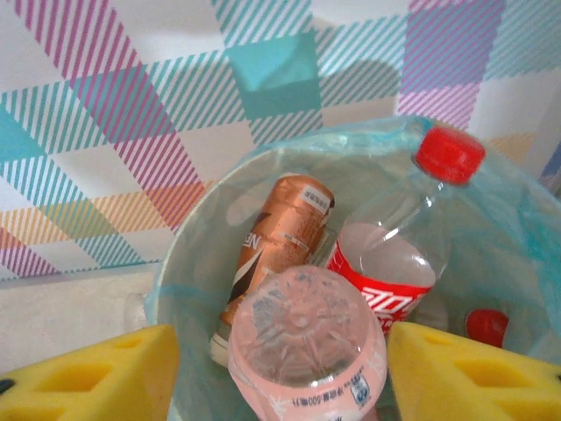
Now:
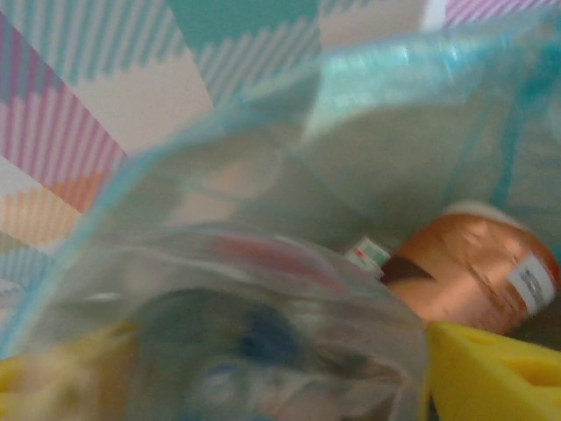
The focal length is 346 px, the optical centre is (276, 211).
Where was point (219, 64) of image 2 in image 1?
[263, 128]
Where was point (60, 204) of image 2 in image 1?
[148, 205]
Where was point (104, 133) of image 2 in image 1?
[189, 161]
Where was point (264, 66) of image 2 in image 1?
[289, 132]
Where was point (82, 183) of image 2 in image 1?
[166, 192]
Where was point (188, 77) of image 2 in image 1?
[244, 134]
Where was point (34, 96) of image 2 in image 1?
[158, 136]
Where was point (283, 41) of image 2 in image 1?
[301, 119]
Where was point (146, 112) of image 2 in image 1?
[216, 151]
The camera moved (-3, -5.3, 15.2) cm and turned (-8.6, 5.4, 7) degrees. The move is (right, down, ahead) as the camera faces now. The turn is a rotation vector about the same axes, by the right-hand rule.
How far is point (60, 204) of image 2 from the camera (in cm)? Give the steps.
In image 1: (148, 205)
Lens distortion: small
Without the rotation = (148, 205) rotated by (8.6, -5.4, -7) degrees = (105, 170)
Disparity in x = 105 − 60 = 45 px
Pixels from centre = 105 − 276 = -171 px
Depth = (focal length × move right − pixels from centre × move ahead) ÷ disparity = (346 × (-3) − (-171) × 15.2) ÷ 45 = (-1038 − (-2599.2)) ÷ 45 = 1561.2 ÷ 45 = 34.7 cm
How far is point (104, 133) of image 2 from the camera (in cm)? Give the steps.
In image 1: (189, 161)
Lens distortion: small
Without the rotation = (189, 161) rotated by (8.6, -5.4, -7) degrees = (141, 118)
Disparity in x = 141 − 104 = 37 px
Pixels from centre = 141 − 276 = -135 px
Depth = (focal length × move right − pixels from centre × move ahead) ÷ disparity = (346 × (-3) − (-135) × 15.2) ÷ 37 = (-1038 − (-2052)) ÷ 37 = 1014 ÷ 37 = 27.4 cm
